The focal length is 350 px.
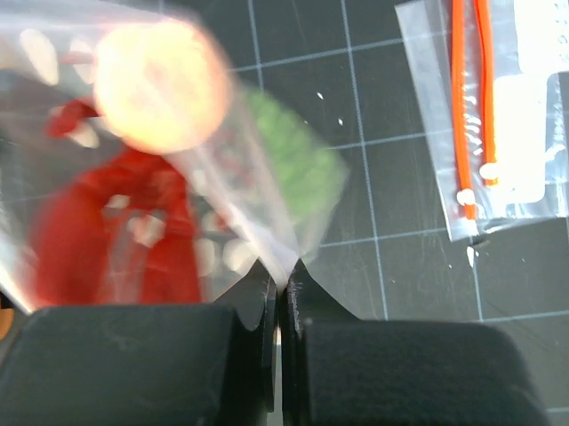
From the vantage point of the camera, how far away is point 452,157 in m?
0.38

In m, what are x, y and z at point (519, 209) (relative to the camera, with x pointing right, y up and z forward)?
(0.253, 0.003, 0.373)

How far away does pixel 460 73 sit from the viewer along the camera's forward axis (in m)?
0.37

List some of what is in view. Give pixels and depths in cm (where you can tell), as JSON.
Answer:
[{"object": "red lobster", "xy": [78, 235]}, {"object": "green grapes", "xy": [297, 168], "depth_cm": 39.7}]

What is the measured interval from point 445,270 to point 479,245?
0.150 feet

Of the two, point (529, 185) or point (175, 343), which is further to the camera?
point (529, 185)

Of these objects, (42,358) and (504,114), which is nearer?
(42,358)

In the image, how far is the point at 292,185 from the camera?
0.40 meters

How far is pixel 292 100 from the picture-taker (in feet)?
1.30

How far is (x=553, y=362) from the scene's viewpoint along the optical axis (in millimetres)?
381

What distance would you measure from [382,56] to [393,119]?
0.234ft

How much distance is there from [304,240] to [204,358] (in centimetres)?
36.8

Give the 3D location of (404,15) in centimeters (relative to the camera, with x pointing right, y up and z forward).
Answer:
(13.2, 21.8, 38.1)

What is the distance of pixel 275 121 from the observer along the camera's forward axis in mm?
397

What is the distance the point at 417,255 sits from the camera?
1.278ft

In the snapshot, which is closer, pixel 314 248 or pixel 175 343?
pixel 175 343

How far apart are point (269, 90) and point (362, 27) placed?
12.4 cm

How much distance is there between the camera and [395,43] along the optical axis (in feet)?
1.26
